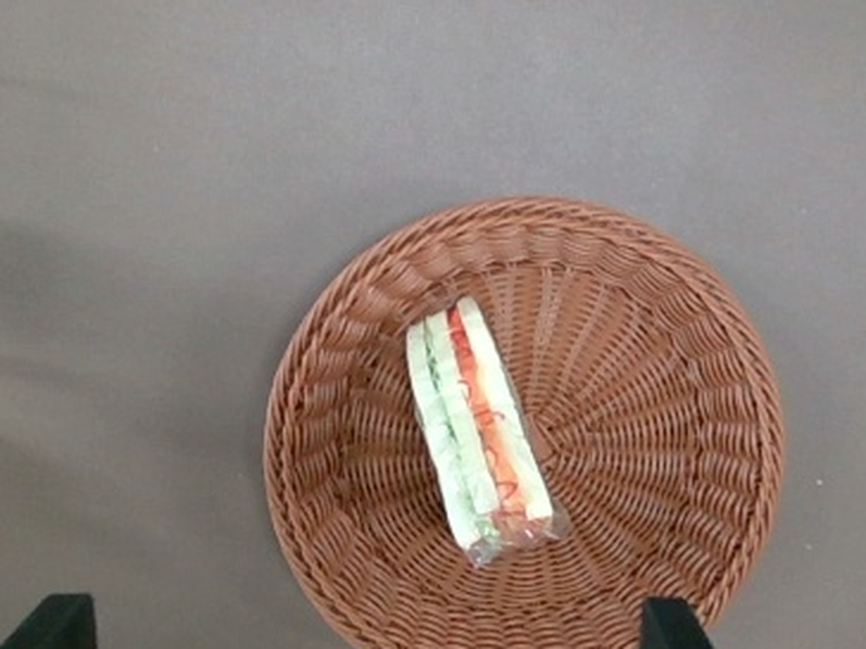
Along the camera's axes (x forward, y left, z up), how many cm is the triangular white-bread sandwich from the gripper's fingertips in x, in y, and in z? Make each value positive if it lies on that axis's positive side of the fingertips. 30.9, -3.1, -0.9
